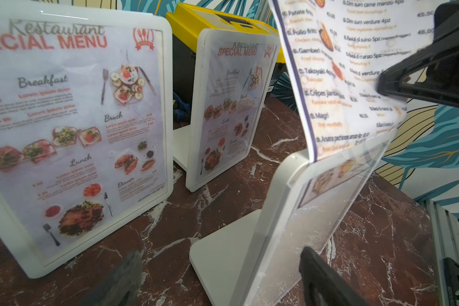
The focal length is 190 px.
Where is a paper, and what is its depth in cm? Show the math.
Location: (66, 144)
Edges: (57, 23), (57, 257)
Size in pixels = 257 − 23 = 234 px
Actual size ≈ 20.4 cm
Distance from the camera = focal length × actual size / size in pixels = 190 × 20.4 / 234 = 16.6 cm
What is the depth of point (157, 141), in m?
0.24
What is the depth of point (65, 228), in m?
0.19
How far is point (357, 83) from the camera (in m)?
0.15
